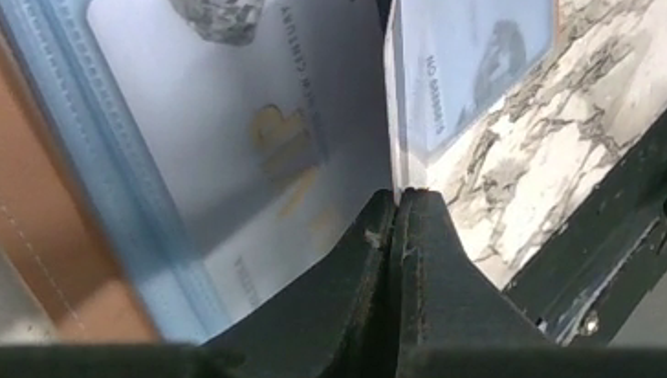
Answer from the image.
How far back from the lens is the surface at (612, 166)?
Approximately 12.7 inches.
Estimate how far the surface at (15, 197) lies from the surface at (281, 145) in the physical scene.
Approximately 1.9 inches.
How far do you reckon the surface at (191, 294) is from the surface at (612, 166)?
Approximately 8.7 inches.
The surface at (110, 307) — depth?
Approximately 5.9 inches.
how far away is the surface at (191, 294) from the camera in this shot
Approximately 6.2 inches.
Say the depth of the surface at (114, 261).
Approximately 5.7 inches.
